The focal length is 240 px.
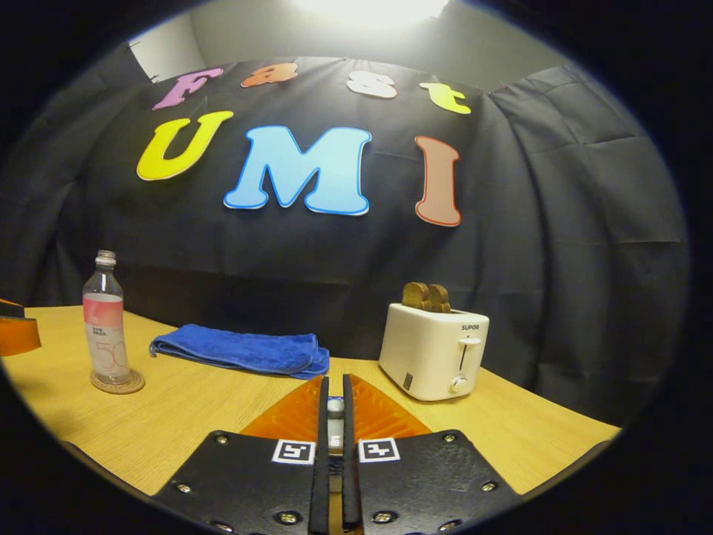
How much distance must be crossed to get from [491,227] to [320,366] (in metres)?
0.615

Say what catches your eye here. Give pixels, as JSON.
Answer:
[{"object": "teapot lid", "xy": [336, 406]}]

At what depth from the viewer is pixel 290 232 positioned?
1.675ft

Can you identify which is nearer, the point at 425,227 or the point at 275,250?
the point at 275,250

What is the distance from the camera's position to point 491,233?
60.9cm

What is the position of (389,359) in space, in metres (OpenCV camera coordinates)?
(0.068, 0.202, 0.431)

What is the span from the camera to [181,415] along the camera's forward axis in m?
0.169

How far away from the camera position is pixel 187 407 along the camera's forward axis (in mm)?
191

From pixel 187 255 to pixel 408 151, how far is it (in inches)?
26.16

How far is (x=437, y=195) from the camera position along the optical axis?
0.592 meters

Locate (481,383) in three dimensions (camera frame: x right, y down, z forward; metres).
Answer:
(0.264, 0.263, 0.385)

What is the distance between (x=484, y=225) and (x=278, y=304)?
60.4cm

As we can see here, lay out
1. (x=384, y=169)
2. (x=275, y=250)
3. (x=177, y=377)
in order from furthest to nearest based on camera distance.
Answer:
(x=384, y=169) → (x=275, y=250) → (x=177, y=377)

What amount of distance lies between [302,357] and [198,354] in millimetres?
202

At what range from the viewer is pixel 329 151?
1.784ft

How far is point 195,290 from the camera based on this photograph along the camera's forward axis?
482 mm

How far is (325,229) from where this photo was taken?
0.525 m
